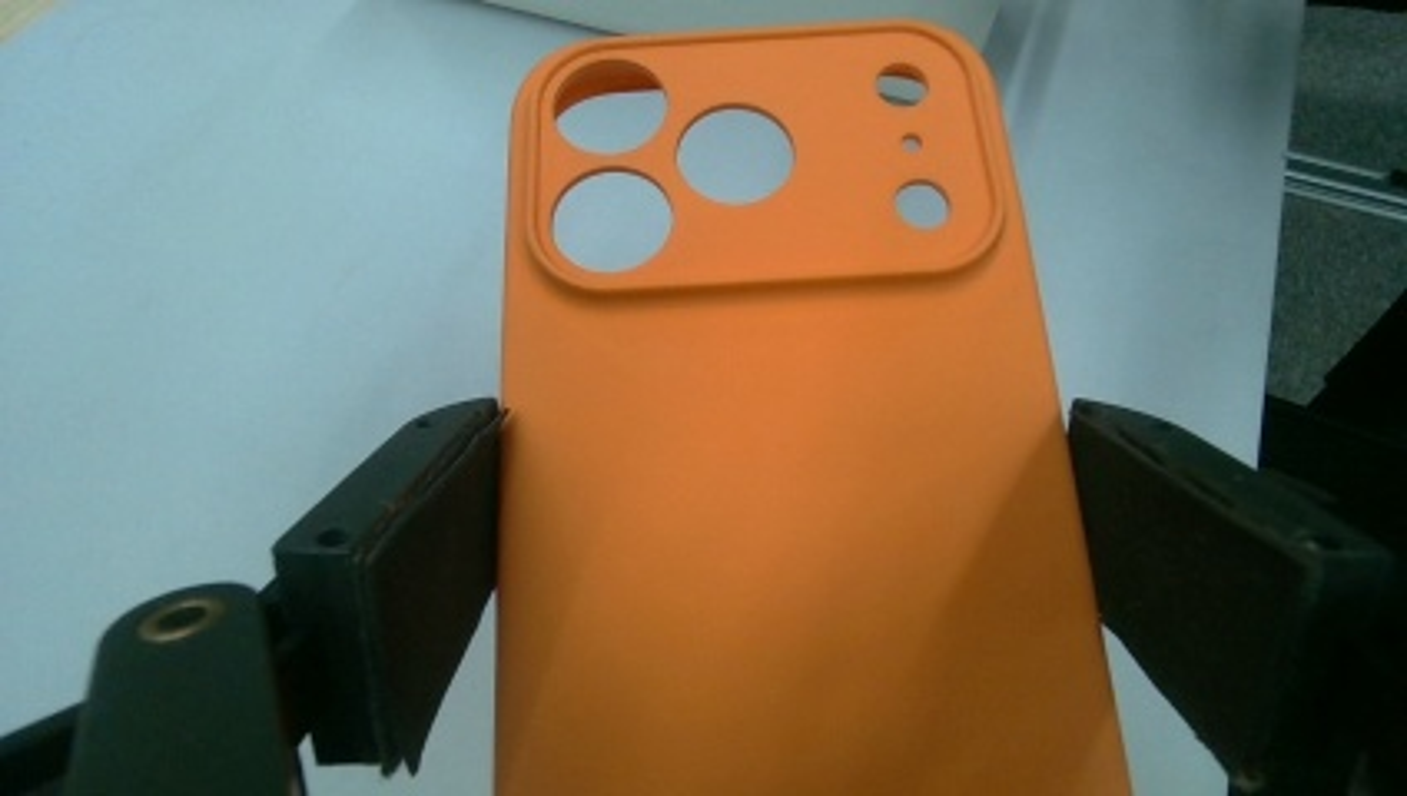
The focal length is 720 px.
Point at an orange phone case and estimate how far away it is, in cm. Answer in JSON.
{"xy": [798, 621], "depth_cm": 7.9}
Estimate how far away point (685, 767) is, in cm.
7.5
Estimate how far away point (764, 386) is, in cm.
8.7
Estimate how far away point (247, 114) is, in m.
0.284
